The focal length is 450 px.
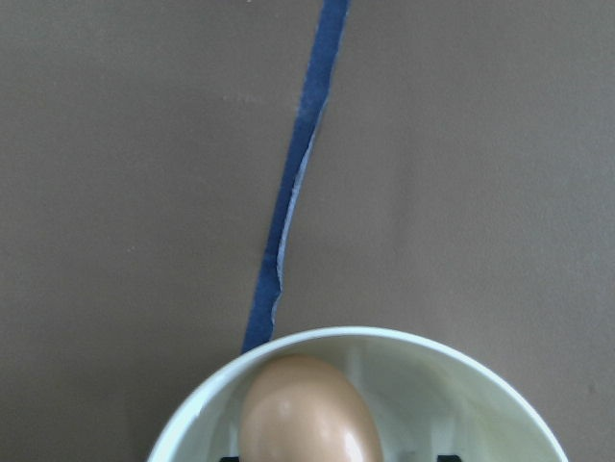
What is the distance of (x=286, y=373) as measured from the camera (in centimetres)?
14.1

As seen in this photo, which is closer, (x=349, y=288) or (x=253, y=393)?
(x=253, y=393)

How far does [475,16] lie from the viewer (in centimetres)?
16.5

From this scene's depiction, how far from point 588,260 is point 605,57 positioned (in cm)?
7.4

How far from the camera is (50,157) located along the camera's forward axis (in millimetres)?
175

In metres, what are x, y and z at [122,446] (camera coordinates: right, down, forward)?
(-0.071, 0.081, 0.170)

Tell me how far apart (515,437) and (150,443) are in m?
0.130

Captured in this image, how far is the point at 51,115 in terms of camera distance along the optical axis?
0.175 meters

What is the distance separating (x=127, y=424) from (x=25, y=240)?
0.082 metres

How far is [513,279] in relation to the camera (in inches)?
6.41

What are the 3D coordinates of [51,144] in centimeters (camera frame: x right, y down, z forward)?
(-10.1, -3.5, 17.5)

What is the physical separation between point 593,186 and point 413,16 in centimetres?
9.0

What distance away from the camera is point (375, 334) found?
151 mm

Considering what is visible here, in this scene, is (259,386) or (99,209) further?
(99,209)

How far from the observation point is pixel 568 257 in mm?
162

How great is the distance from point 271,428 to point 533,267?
108 mm

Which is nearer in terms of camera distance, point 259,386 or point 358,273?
point 259,386

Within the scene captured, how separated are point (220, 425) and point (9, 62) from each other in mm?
163

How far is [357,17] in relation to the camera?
0.168 m

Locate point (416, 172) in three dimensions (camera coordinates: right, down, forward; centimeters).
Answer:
(4.0, -2.3, 16.6)

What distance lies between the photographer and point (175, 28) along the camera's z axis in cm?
17.3
